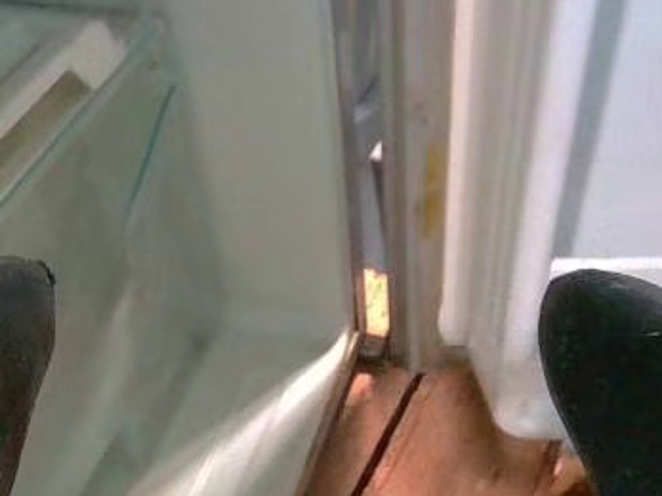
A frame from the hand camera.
The point at 321,75 sits 14.2 in from the camera.
The z-distance from the camera to the point at 420,437 is 19.8 in.
In the real scene, the point at 372,413 and the point at 283,107 are separated by 9.1 in, point to point.
